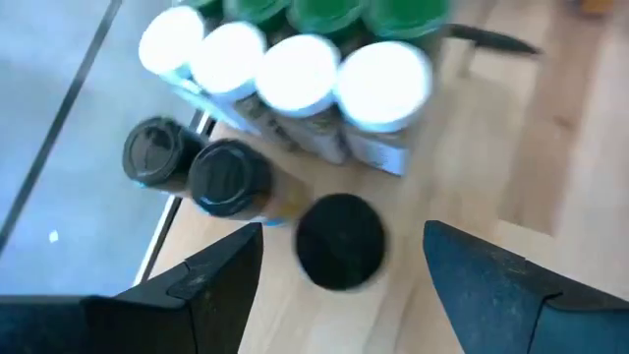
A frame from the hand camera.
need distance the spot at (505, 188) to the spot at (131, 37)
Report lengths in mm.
1806 mm.

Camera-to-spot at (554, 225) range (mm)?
250 mm.

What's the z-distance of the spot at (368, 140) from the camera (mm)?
189 mm.

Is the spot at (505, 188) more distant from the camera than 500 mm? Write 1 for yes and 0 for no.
0

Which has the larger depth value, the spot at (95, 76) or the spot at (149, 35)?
The spot at (95, 76).

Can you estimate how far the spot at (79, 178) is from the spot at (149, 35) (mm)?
1589 mm.

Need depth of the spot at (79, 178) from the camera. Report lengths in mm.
1440 mm.

